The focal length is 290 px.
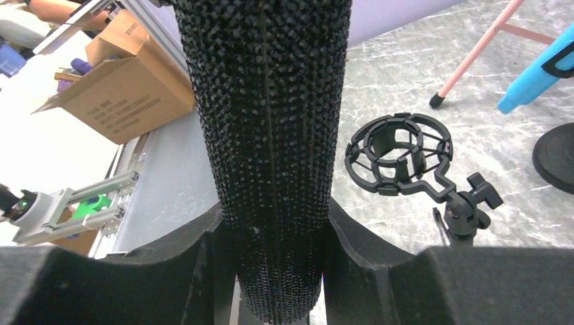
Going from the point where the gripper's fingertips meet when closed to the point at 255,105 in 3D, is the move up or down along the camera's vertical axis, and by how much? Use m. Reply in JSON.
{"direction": "up", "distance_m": 0.031}

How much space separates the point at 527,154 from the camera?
0.424 metres

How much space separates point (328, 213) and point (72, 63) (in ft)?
3.812

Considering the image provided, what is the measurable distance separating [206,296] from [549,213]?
1.497 ft

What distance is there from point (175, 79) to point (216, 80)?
883 mm

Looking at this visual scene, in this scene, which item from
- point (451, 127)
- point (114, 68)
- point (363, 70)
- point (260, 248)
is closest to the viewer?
point (260, 248)

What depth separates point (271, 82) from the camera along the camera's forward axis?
63mm

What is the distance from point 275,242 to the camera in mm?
95

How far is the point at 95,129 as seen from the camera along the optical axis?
969mm

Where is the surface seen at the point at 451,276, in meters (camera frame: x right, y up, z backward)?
(0.017, -0.012, -0.031)

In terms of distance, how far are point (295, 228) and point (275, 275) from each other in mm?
25

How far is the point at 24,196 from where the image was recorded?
2.653 ft

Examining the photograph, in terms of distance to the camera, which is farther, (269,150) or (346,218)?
(346,218)

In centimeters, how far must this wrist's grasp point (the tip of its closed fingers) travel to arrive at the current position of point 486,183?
16.4

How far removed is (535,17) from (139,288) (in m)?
0.778

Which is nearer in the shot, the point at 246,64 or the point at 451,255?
the point at 451,255

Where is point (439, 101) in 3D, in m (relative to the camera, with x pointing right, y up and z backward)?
(0.266, 0.107, -0.527)

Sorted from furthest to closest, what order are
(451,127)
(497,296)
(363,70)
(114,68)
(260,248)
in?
(114,68) → (363,70) → (451,127) → (260,248) → (497,296)

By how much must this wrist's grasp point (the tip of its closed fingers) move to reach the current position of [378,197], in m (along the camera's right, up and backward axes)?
(0.148, -0.041, -0.336)

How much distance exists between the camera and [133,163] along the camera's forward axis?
898mm

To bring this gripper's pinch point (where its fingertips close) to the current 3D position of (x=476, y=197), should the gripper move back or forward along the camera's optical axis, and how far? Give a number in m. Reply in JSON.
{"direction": "forward", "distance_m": 0.064}

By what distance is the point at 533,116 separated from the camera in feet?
1.485

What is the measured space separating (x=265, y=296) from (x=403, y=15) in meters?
0.814

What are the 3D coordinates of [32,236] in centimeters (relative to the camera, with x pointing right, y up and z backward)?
(-74.4, -21.6, -83.1)

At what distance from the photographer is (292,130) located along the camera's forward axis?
2.81 inches

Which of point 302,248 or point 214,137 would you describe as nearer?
point 214,137

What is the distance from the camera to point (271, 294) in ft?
0.371
